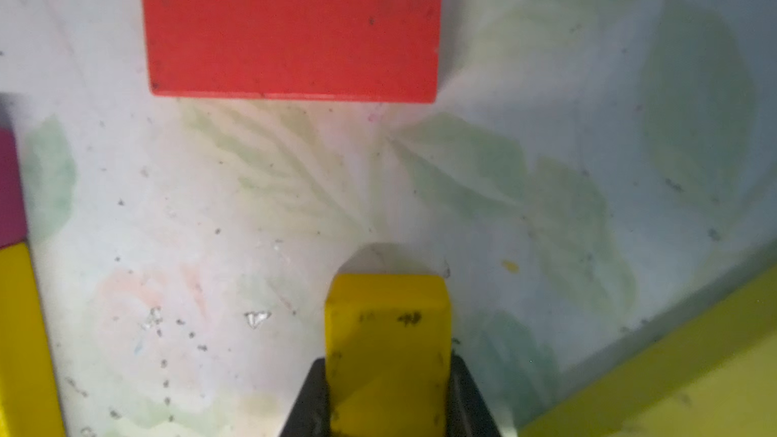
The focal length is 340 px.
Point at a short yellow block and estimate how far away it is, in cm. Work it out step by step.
Pixel: (389, 313)
Opposite edges: (326, 371), (449, 371)
Size in pixels = 449 - 326 = 123 px
Physical size ≈ 2.8 cm
Distance = focal length · physical size / size in pixels = 340 · 2.8 / 123 = 7.7 cm
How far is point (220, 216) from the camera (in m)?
0.091
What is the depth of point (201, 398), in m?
0.102
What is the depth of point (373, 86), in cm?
6.9
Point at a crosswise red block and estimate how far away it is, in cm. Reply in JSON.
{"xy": [280, 15], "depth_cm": 6.8}
